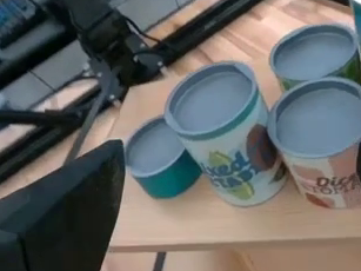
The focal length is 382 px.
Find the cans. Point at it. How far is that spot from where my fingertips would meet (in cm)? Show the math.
Where the fingertips would meet: pixel (247, 153), depth ≈ 10.9 cm
Cans: pixel (214, 133), depth ≈ 23.0 cm
Ahead = object depth - fingertip depth = 23.0 - 10.9 = 12.1 cm
Right of the fingertips ≈ -0.8 cm
Down from the fingertips ≈ 0.9 cm
Total distance = sqrt(ahead^2 + right^2 + down^2) = sqrt(12.1^2 + (-0.8)^2 + 0.9^2) = 12.2 cm
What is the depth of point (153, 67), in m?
0.729
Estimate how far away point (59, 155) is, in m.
0.679
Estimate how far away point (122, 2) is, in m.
3.458
